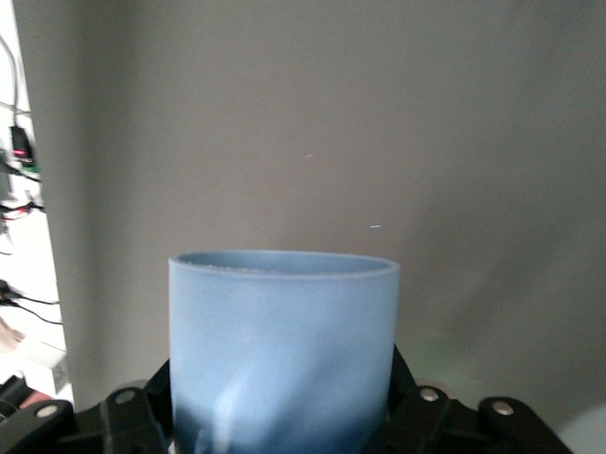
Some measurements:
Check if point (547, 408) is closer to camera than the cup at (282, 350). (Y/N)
N

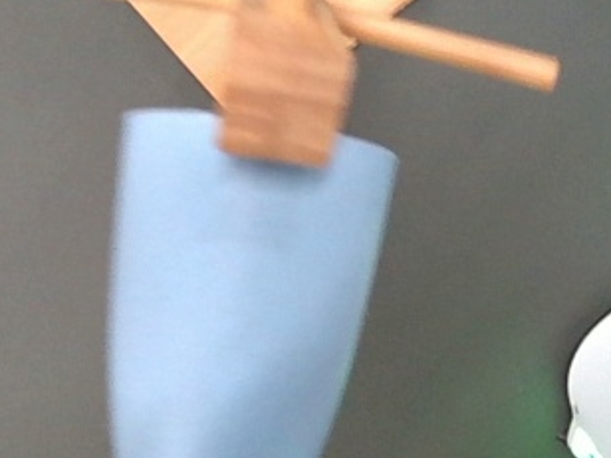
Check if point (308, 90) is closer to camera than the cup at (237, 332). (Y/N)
Y

